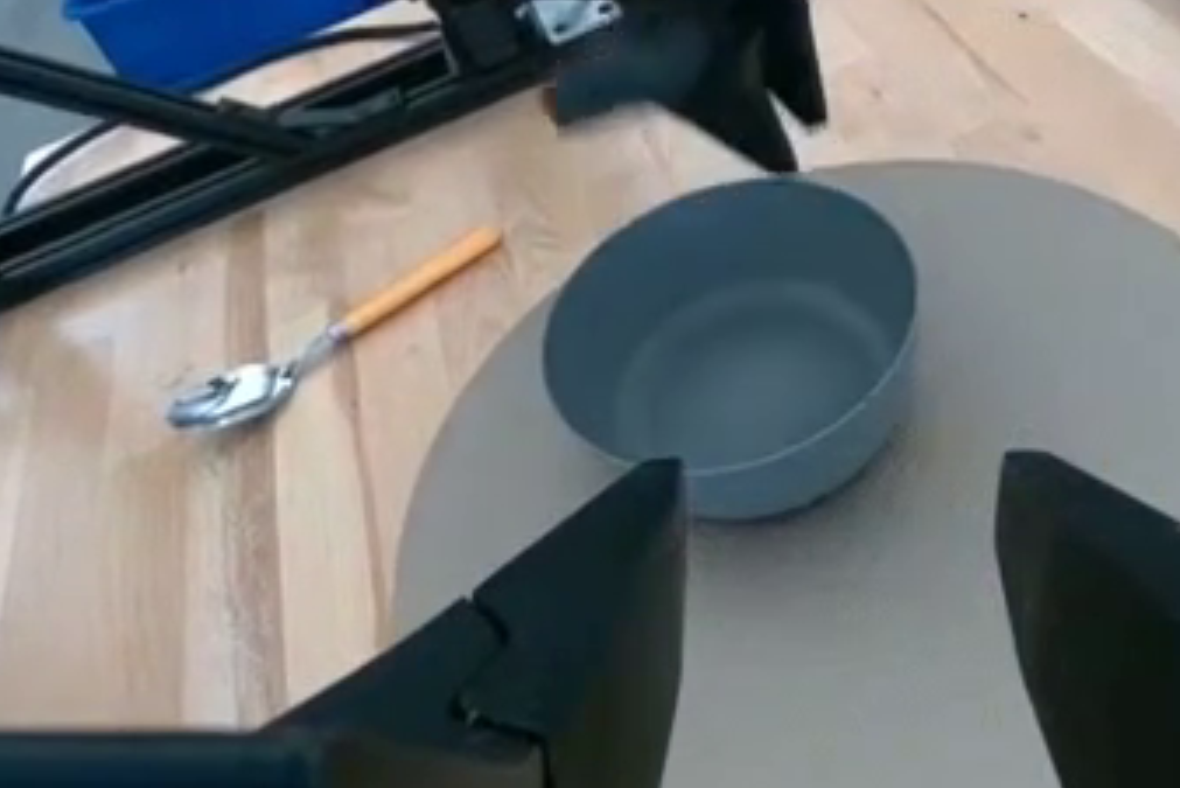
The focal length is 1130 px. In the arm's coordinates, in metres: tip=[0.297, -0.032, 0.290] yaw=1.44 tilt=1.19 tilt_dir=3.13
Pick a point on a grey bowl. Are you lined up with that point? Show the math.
Grey bowl: at (730, 327)
Going straight down, the gripper lands: below the picture
Error right in the picture ≈ -0.095 m
Error up in the picture ≈ 0.311 m
Picture right, in the arm's axes = (cos(yaw), sin(yaw)) = (cos(1.44), sin(1.44)) = (0.130, 0.991)
Picture up, in the arm's axes = (-sin(yaw), cos(yaw)) = (-0.991, 0.130)
Move = error right · picture right + error up · picture up = -0.095 · (0.130, 0.991) + 0.311 · (-0.991, 0.130) = (-0.321, -0.054) m
Goal = tip + move = (0.297, -0.032) + (-0.321, -0.054) = (-0.024, -0.086) m
Distance to move = √((-0.321)² + (-0.054)²) = 0.326 m
Lined up (within 0.02 m)? 0.326 ≥ 0.02, so no
